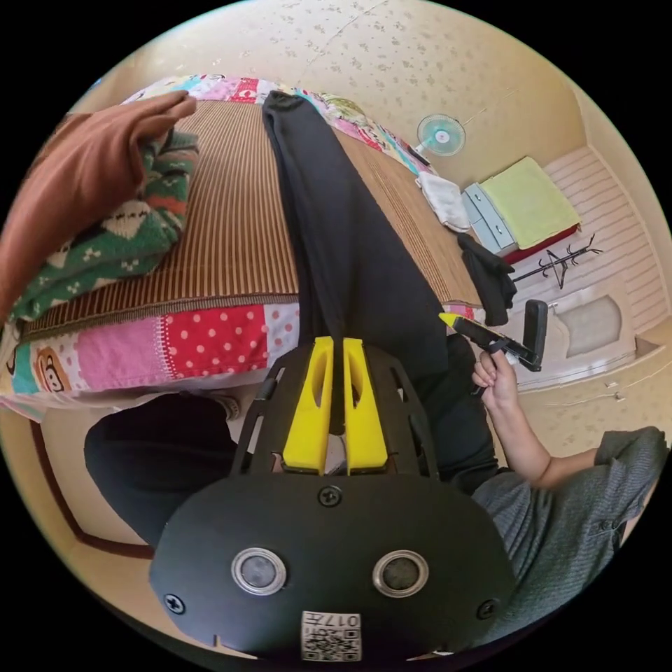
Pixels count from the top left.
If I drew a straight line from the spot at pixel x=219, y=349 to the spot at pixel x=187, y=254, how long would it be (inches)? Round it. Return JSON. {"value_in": 5}
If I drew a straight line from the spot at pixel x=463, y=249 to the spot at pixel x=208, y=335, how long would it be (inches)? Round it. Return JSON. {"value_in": 44}
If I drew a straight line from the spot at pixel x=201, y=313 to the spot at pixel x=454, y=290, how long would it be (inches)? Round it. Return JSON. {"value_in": 26}
